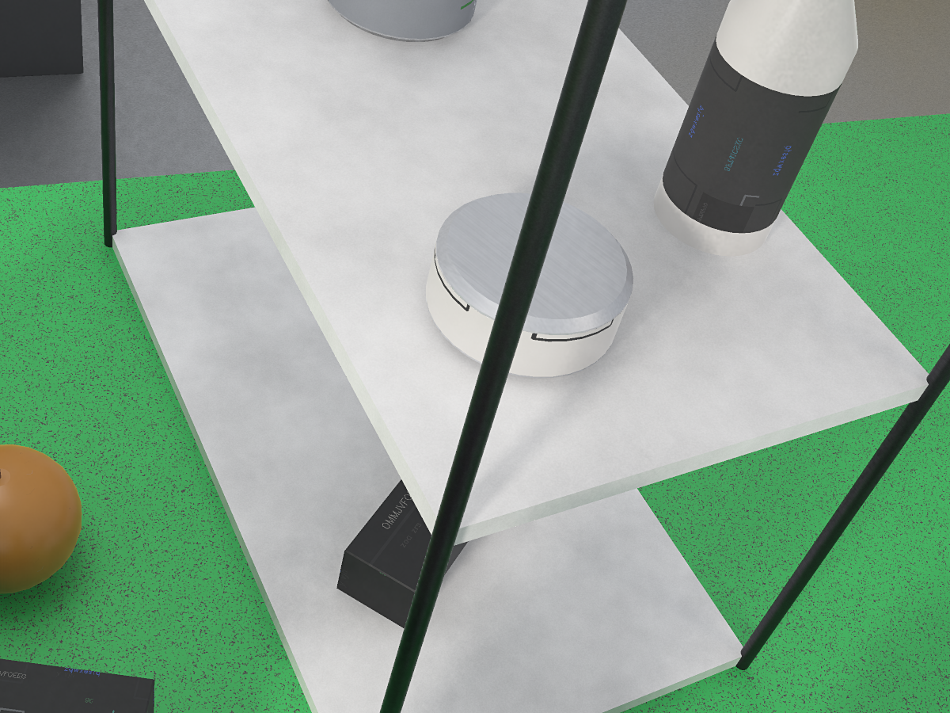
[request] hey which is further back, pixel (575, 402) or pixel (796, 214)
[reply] Pixel (796, 214).
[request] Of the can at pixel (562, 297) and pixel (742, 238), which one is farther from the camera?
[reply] Pixel (742, 238).
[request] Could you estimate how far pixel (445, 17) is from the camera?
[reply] 0.666 meters.
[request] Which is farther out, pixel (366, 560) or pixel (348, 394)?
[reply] Pixel (348, 394).
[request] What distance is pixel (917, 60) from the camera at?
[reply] 2.947 meters.
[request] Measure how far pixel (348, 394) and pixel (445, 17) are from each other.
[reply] 0.267 meters.
